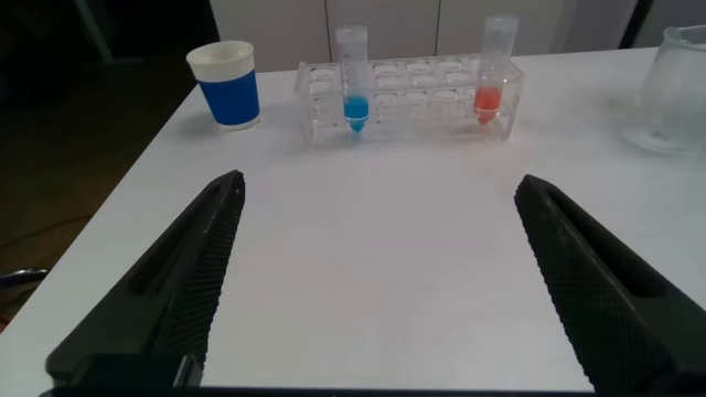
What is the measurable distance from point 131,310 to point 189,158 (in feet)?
1.270

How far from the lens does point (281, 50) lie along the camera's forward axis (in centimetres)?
124.2

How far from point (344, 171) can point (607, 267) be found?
1.013ft

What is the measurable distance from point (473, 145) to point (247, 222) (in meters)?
0.260

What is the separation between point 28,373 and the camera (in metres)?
0.238

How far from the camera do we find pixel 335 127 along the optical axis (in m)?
0.429

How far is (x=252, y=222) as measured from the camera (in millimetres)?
332

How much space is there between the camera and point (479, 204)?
0.330 metres

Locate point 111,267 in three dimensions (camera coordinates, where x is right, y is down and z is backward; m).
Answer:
(-0.201, 0.060, -0.303)

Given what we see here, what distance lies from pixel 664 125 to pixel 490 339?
1.027 ft

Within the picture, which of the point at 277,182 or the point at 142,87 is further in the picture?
the point at 142,87

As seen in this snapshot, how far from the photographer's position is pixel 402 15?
4.163 feet

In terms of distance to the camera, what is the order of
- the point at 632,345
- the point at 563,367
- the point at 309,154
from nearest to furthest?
1. the point at 632,345
2. the point at 563,367
3. the point at 309,154

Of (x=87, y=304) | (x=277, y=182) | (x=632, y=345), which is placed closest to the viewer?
(x=632, y=345)

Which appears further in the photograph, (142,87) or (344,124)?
(142,87)

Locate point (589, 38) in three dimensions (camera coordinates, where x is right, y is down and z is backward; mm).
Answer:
(822, -539, -1194)

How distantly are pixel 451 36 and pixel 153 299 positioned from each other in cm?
141.2

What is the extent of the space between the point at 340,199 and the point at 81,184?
190.7 centimetres

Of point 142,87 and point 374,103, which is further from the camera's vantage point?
point 142,87

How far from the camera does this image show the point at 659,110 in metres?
0.360

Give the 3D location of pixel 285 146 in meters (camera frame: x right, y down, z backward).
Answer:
(-0.073, -0.061, -0.427)

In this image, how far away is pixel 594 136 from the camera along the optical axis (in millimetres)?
400

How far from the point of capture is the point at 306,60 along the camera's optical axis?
4.332ft
